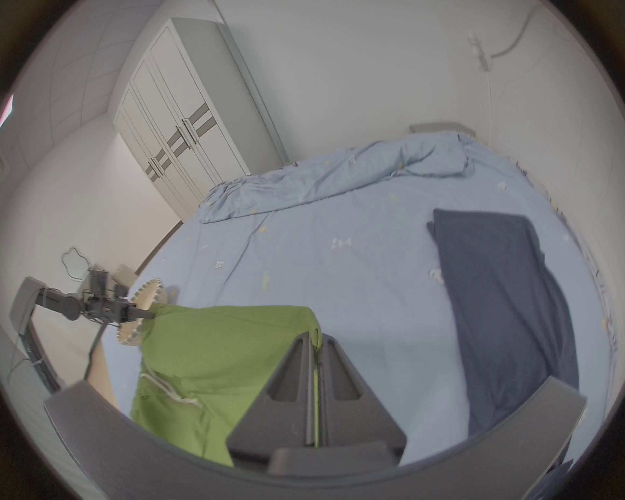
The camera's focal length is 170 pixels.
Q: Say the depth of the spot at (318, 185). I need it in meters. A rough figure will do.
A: 0.59
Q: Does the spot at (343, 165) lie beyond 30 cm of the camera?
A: yes
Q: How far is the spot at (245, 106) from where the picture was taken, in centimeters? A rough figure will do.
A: 107
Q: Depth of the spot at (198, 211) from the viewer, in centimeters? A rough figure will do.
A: 116
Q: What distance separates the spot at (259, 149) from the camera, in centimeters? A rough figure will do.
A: 127
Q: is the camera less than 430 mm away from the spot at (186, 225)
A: no
